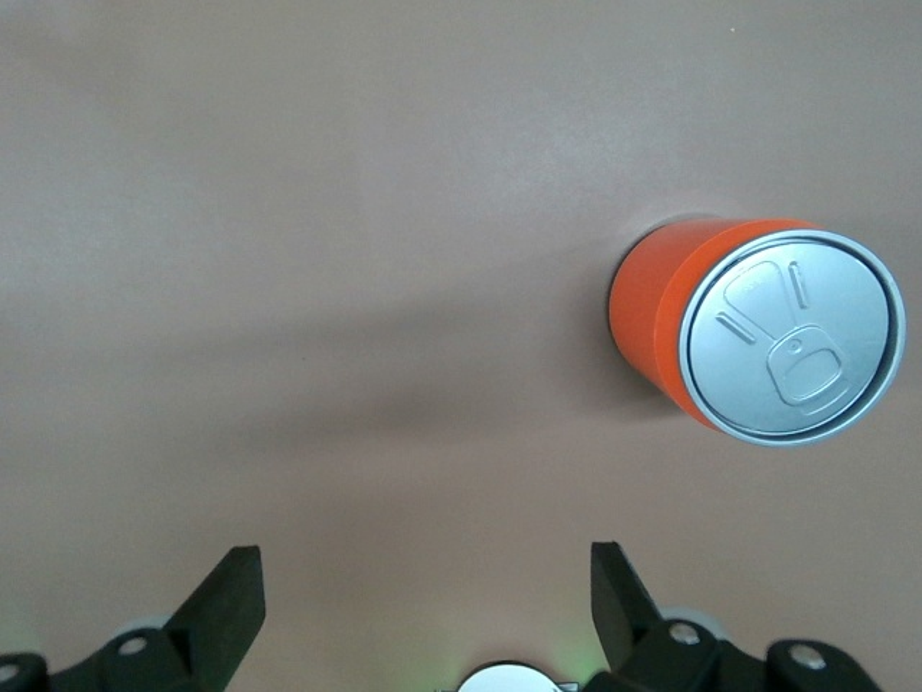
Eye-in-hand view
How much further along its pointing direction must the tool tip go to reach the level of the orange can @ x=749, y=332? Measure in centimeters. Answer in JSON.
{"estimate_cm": 25.3}
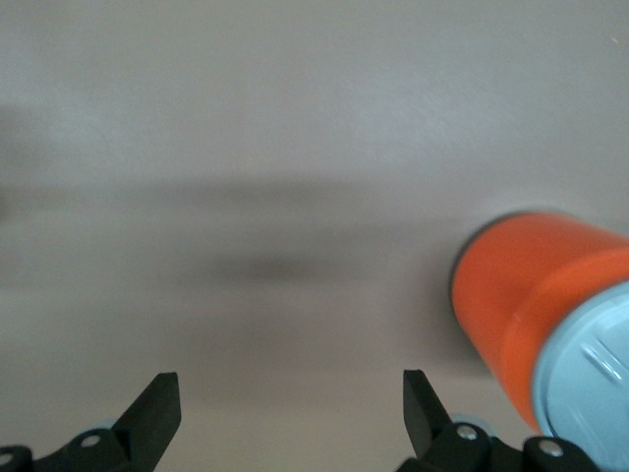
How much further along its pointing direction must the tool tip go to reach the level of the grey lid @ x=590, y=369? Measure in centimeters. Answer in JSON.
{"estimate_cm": 9.0}
